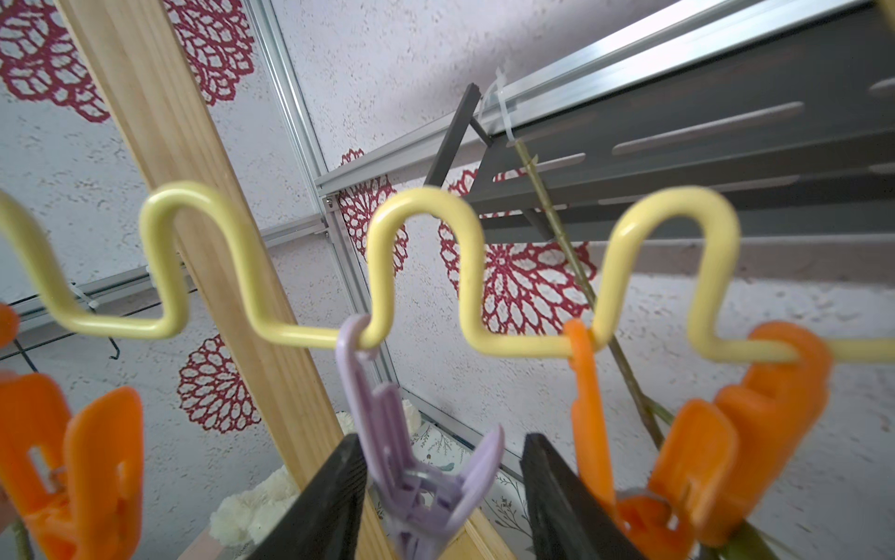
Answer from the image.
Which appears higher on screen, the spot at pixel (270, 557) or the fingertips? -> The fingertips
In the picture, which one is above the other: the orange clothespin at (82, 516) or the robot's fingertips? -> The robot's fingertips
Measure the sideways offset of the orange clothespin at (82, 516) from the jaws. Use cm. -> Left by 9.7 centimetres
